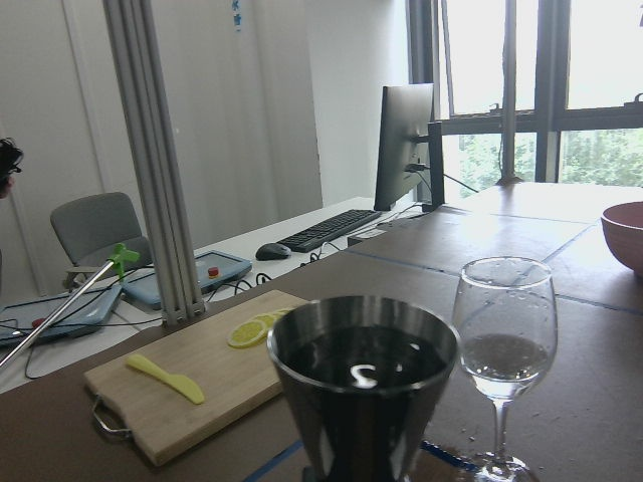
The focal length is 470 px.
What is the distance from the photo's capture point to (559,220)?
1.098 meters

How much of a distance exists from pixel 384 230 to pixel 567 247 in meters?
0.508

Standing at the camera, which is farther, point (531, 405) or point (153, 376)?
point (153, 376)

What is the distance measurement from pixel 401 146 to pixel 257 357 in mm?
864

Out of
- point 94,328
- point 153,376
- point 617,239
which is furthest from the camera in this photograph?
point 94,328

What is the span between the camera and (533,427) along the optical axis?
1.523 ft

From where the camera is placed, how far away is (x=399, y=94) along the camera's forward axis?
1.232m

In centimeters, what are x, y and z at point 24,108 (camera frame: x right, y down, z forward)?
(-144.6, -65.6, 226.2)

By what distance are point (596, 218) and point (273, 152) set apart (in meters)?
2.145

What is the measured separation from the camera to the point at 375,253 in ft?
3.354

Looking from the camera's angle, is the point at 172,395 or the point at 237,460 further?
the point at 172,395

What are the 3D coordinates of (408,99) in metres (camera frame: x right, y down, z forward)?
(0.242, -0.403, 1.309)

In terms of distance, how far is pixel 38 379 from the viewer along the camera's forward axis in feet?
2.171

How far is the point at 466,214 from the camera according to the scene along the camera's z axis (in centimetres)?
124.1

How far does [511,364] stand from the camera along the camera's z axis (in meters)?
0.328

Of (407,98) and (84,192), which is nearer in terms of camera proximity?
(407,98)

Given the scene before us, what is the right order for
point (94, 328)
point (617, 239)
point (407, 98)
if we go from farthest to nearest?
point (407, 98) → point (94, 328) → point (617, 239)

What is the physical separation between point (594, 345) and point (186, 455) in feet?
1.640

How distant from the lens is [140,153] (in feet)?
2.295

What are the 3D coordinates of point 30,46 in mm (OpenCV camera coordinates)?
(-1406, -952, 2241)

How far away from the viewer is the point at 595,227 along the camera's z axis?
1.018 m

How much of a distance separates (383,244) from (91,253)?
5.333 feet

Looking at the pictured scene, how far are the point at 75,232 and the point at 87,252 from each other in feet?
0.355
